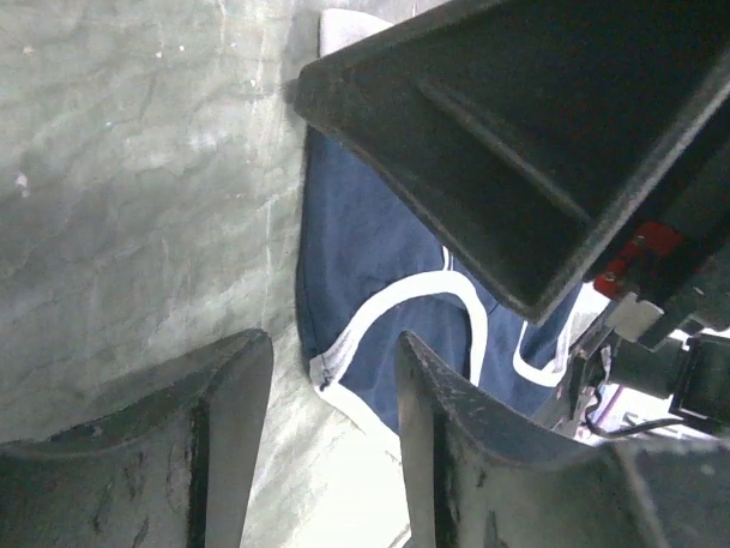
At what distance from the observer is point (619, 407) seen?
532 millimetres

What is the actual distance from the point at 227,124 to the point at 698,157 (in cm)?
9.7

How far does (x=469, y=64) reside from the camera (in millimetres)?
100

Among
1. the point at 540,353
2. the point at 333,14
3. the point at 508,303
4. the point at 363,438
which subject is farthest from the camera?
the point at 540,353

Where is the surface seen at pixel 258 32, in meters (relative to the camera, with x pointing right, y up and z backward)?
(-0.026, 0.058, -0.124)

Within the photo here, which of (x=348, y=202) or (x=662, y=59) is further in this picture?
(x=348, y=202)

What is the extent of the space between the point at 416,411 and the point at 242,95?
0.086m

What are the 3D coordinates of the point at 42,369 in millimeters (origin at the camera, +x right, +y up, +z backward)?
(-66, -20, -103)

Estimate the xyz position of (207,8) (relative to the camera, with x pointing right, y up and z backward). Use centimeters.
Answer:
(-3.5, 5.8, -11.2)

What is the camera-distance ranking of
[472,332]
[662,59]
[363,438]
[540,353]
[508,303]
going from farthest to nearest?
[540,353] → [472,332] → [363,438] → [508,303] → [662,59]

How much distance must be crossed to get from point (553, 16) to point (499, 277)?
4.8cm

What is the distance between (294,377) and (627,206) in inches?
4.54

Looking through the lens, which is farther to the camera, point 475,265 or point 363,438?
point 363,438

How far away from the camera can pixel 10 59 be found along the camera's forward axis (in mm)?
86

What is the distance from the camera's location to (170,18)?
0.106 meters

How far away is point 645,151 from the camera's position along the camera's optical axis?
0.081 m

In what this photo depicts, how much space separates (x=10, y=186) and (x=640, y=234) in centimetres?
11.5

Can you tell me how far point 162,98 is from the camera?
109 mm

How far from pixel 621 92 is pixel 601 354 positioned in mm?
460

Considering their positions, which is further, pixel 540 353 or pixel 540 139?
pixel 540 353

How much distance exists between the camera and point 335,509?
0.208 m

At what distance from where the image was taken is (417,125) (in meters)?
0.111

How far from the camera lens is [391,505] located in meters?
0.249
